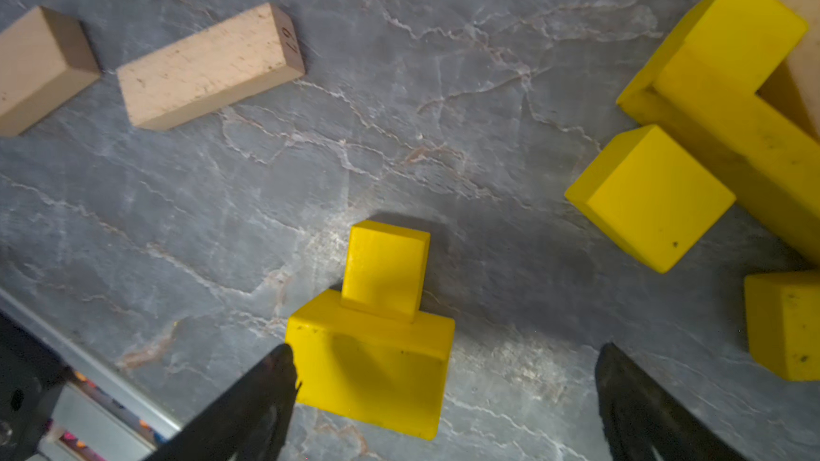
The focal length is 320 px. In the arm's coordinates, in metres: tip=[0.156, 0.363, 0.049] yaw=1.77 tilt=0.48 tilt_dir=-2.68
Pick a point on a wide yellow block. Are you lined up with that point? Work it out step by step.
Wide yellow block: pixel (370, 370)
Going straight down, the gripper lands at: (450, 338)
Gap right in the picture: about -0.026 m
Gap up in the picture: about -0.009 m
Picture right, in the arm's axes = (cos(yaw), sin(yaw)) = (cos(1.77), sin(1.77)) = (-0.198, 0.980)
Picture up, in the arm's axes = (-sin(yaw), cos(yaw)) = (-0.980, -0.198)
Move = gap right * picture right + gap up * picture up = -0.026 * (-0.198, 0.980) + (-0.009) * (-0.980, -0.198) = (0.014, -0.024) m
New position = tip + move = (0.156, 0.363) + (0.014, -0.024) = (0.170, 0.339) m
Length of the move = sqrt(0.014^2 + (-0.024)^2) = 0.028 m
Lined up (within 0.02 m)? 0.028 >= 0.02, so no
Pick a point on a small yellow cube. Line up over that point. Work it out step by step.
Small yellow cube: pixel (385, 270)
Going straight down, the gripper lands at: (450, 338)
Gap right in the picture: about -0.024 m
Gap up in the picture: about 0.020 m
Picture right, in the arm's axes = (cos(yaw), sin(yaw)) = (cos(1.77), sin(1.77)) = (-0.198, 0.980)
Picture up, in the arm's axes = (-sin(yaw), cos(yaw)) = (-0.980, -0.198)
Move = gap right * picture right + gap up * picture up = -0.024 * (-0.198, 0.980) + 0.020 * (-0.980, -0.198) = (-0.015, -0.027) m
New position = tip + move = (0.156, 0.363) + (-0.015, -0.027) = (0.141, 0.336) m
Length of the move = sqrt((-0.015)^2 + (-0.027)^2) = 0.031 m
Already lined up (within 0.02 m)? 0.031 >= 0.02, so no
